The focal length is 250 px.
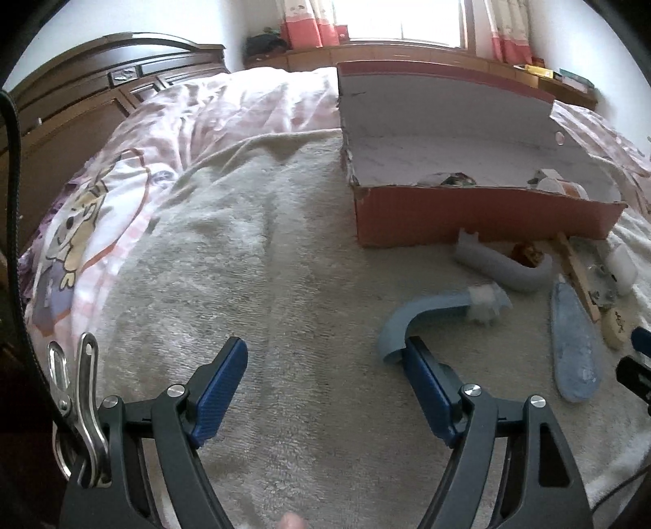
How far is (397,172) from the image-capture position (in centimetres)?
19.9

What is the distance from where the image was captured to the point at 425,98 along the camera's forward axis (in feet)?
0.65

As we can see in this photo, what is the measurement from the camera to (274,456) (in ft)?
0.31

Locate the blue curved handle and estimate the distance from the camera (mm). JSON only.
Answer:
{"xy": [423, 311], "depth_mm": 115}

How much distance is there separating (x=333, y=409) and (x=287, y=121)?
0.36 metres

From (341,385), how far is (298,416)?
0.03 meters

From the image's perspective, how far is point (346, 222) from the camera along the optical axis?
173mm

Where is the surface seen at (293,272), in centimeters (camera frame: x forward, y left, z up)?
(15.2, 2.0, 0.1)

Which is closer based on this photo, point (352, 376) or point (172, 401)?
point (172, 401)

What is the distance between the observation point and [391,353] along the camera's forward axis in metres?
0.10

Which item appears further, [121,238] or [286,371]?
[121,238]

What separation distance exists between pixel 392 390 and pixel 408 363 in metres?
0.02

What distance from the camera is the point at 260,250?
0.536ft

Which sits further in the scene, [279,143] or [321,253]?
[279,143]

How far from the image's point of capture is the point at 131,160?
0.934 ft

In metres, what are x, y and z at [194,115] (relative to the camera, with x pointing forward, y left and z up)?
(0.420, 0.294, 0.355)

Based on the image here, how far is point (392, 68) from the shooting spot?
17.4cm

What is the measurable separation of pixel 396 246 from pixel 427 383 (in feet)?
0.30
